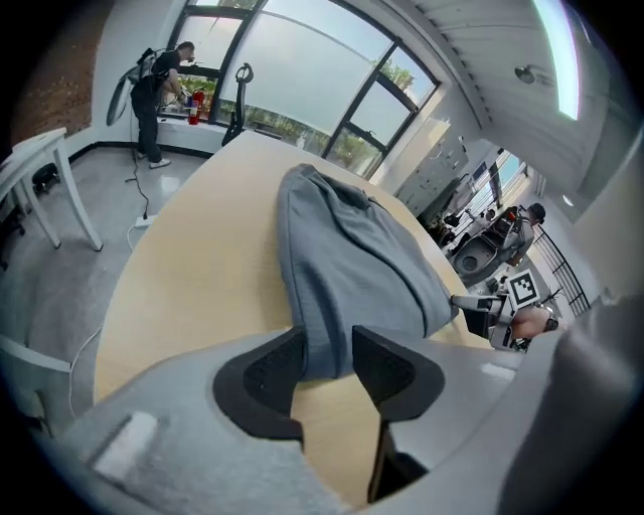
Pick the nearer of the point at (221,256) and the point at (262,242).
The point at (221,256).
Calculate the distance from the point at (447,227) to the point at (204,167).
3948 mm.
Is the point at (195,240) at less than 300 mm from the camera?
Yes.
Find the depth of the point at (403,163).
1817 mm.
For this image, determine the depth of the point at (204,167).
223 mm.
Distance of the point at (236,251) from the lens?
161 mm.
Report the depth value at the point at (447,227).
2801 mm.
